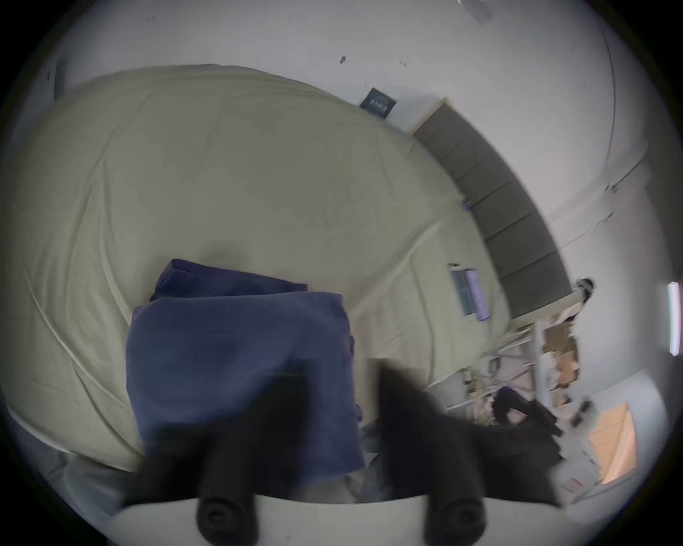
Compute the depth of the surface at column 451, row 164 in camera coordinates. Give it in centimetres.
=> around 80.1 centimeters
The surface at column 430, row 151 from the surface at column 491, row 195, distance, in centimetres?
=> around 43.7 centimeters
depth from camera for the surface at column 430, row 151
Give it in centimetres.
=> around 89.9 centimeters
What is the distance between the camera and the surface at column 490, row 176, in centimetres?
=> around 64.4 centimeters
